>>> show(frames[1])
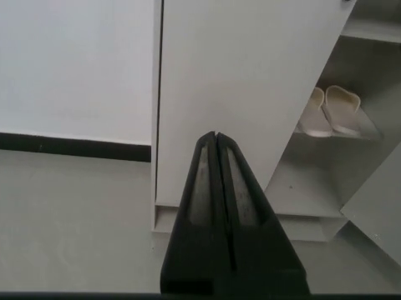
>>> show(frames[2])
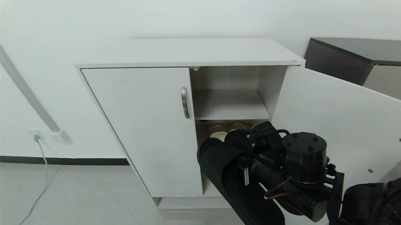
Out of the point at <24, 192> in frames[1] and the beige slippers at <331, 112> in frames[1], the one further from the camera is the point at <24, 192> in frames[1].
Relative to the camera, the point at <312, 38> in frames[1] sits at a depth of 43 cm.
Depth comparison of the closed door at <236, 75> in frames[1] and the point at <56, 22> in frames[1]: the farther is the point at <56, 22> in frames[1].
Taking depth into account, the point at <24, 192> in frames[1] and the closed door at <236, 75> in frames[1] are 81 cm apart.
